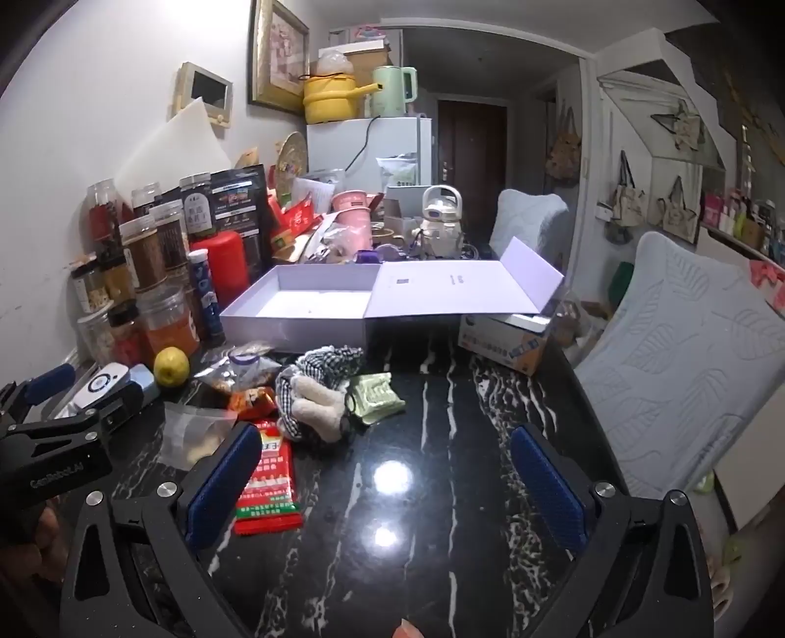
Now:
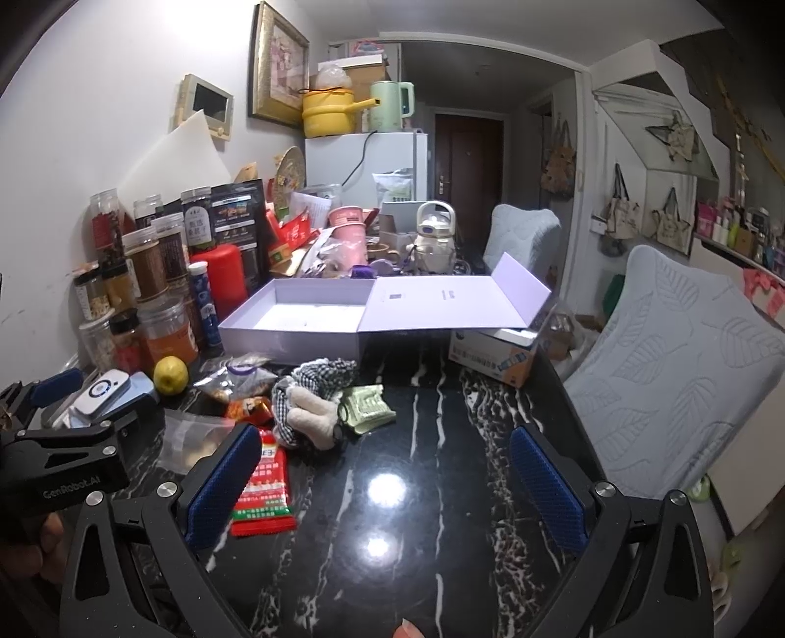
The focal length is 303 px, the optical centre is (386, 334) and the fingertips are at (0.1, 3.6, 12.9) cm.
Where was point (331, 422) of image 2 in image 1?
[338, 413]
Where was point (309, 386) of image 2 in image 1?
[315, 375]
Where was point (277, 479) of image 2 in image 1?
[282, 474]
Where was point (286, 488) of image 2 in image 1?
[291, 483]
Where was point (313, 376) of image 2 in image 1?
[318, 364]
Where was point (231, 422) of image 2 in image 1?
[234, 415]
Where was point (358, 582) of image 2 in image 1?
[368, 582]
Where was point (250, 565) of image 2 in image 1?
[254, 565]
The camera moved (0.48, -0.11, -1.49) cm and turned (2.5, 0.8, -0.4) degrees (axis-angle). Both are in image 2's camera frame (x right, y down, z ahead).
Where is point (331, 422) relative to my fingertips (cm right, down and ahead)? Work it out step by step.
In image 1: (338, 413)
Lens distortion: small
Without the rotation = (338, 413) rotated by (-2.5, -0.8, 0.4) degrees = (332, 427)
Disparity in y = 427 - 422 = 5 px, too small to triangulate
Depth by eye ≈ 27.8 cm
Right of the camera ≈ -5.2 cm
Down from the camera ≈ 8.4 cm
Offset = (right, down, depth) - fingertips = (-5.2, 8.4, 27.8) - (0.1, 3.6, 12.9) = (-5.3, 4.8, 14.9) cm
Between the fingers? no
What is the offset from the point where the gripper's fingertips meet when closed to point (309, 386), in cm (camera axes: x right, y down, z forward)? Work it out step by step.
In image 1: (315, 375)
Lens distortion: small
Without the rotation = (315, 375) rotated by (-2.5, -0.8, 0.4) degrees = (310, 388)
Disparity in y = 388 - 386 = 2 px, too small to triangulate
Depth by eye ≈ 31.1 cm
Right of the camera ≈ -8.1 cm
Down from the camera ≈ 5.5 cm
Offset = (right, down, depth) - fingertips = (-8.1, 5.5, 31.1) - (0.1, 3.6, 12.9) = (-8.2, 1.9, 18.2) cm
Between the fingers? no
